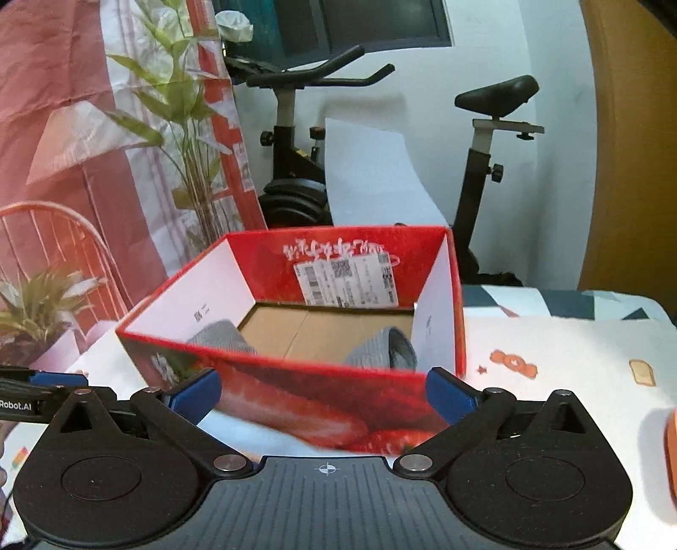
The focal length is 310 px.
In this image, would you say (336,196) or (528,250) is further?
(528,250)

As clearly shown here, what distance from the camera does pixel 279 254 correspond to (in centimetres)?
42.4

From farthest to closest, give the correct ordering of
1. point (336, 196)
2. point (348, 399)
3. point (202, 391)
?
1. point (336, 196)
2. point (348, 399)
3. point (202, 391)

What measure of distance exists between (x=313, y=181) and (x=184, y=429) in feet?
3.163

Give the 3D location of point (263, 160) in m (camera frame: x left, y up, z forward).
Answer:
(0.210, 0.473, 1.017)

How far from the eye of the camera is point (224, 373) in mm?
226

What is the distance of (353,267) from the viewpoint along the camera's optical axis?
399 mm

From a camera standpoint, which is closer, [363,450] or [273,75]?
[363,450]

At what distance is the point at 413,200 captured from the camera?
0.917 m

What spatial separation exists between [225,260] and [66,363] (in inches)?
14.64

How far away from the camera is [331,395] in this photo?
0.656 feet

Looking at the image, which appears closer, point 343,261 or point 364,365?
point 364,365

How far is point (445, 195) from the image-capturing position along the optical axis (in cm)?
105.0

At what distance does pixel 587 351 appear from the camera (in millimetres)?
288

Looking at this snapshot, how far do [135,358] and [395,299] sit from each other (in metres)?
0.316

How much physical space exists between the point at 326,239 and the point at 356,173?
1.997 feet

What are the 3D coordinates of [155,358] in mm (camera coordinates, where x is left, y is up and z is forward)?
(154, -55, 256)

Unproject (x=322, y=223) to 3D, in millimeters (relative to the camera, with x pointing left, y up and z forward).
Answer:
(6, 234, 985)

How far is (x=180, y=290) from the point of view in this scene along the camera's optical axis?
1.154ft

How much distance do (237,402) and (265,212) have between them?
89.2 cm

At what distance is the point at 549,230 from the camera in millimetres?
783

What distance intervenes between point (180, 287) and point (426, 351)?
0.282 metres

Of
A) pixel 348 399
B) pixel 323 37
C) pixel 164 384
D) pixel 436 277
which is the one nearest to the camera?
pixel 348 399
